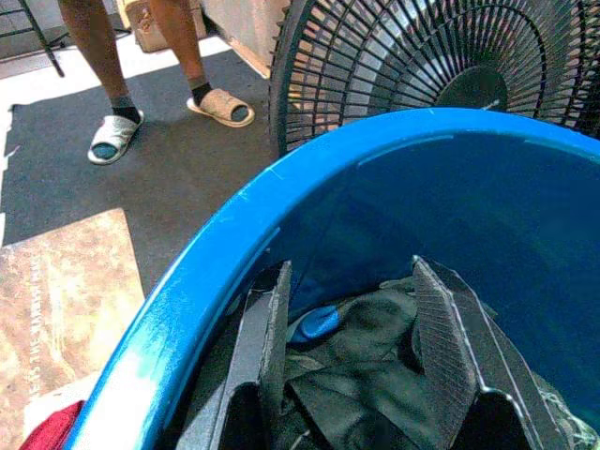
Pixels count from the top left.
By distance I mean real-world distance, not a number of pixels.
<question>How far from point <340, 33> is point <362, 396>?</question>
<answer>23.0 cm.</answer>
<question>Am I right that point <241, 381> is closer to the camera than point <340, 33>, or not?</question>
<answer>Yes.</answer>
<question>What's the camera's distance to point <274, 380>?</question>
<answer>8.0 cm.</answer>
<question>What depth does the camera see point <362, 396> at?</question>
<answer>21.4 cm.</answer>
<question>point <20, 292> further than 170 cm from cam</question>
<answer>No.</answer>
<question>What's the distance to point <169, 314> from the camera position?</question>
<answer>8.4 cm.</answer>
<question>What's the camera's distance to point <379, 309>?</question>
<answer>25.6 cm.</answer>
